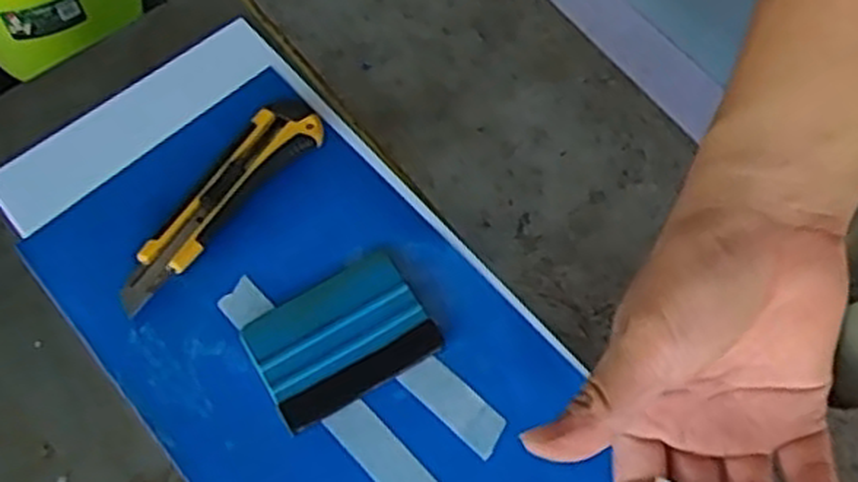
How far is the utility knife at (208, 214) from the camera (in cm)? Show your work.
Opposite edges: (120, 299), (317, 114)
Real size parallel to the image plane ≈ 16.5 cm
Size in pixels = √((317 - 120)² + (299 - 114)²) = 270 px
Focal length ≈ 850 px
Distance = focal length × real size / size in pixels = 850 × 16.5 / 270 = 51.9 cm
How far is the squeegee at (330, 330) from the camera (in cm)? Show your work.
Opposite edges: (264, 383), (414, 295)
Real size parallel to the image plane ≈ 10.0 cm
Size in pixels = √((414 - 264)² + (383 - 295)²) = 174 px
Distance = focal length × real size / size in pixels = 850 × 10.0 / 174 = 48.9 cm
